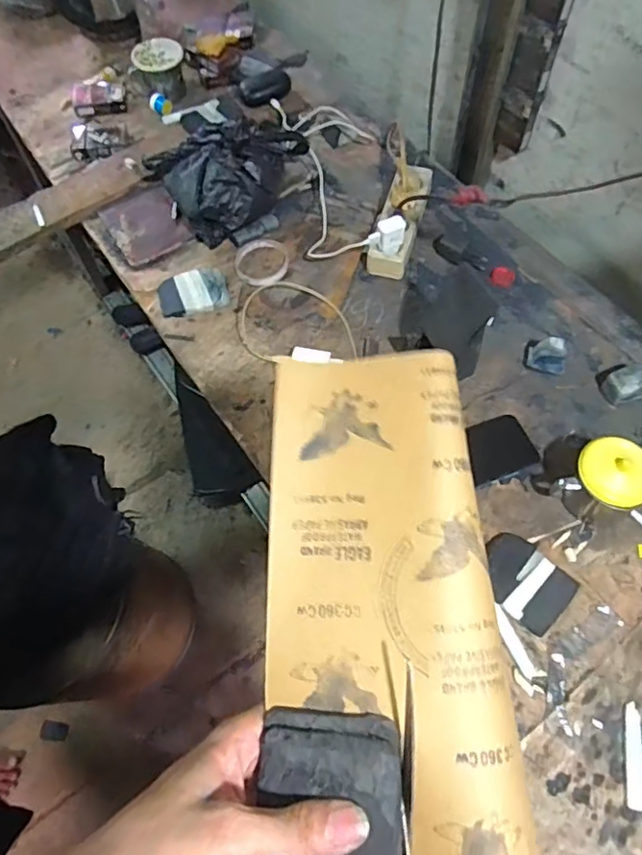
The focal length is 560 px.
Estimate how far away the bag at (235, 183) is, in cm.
87.1
